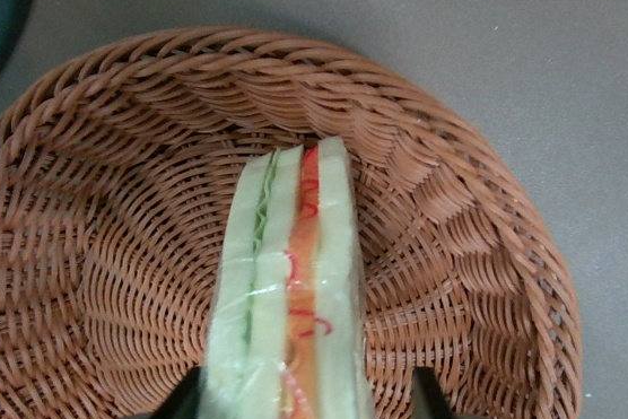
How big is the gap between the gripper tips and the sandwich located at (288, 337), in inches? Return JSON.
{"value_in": 1.3}
